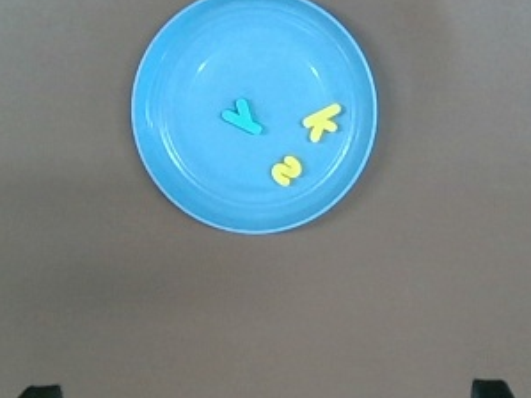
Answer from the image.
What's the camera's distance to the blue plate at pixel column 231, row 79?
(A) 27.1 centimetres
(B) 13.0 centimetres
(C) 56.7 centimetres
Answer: (C) 56.7 centimetres
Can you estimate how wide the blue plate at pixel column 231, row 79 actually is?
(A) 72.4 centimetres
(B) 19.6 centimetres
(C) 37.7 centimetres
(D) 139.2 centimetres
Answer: (B) 19.6 centimetres
